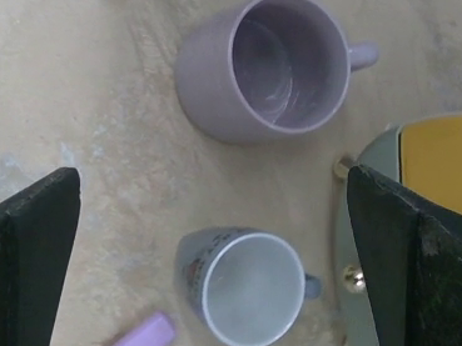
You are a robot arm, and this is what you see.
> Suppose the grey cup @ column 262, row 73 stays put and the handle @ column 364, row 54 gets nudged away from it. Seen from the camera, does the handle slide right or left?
Right
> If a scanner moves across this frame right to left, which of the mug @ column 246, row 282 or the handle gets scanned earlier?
The handle
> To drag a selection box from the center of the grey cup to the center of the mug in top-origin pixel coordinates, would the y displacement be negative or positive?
Positive
